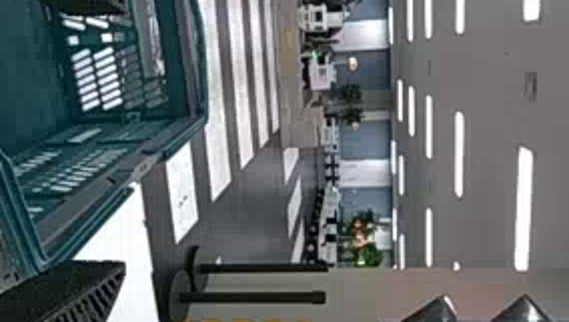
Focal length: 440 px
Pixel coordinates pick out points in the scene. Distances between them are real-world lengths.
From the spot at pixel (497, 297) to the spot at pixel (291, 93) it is 16.1 feet.
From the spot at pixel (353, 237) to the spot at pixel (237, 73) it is 24.2 feet.
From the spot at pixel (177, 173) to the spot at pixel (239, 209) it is 4.9 feet.
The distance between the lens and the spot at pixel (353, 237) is 35.1 feet.
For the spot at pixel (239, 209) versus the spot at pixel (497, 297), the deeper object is the spot at pixel (239, 209).
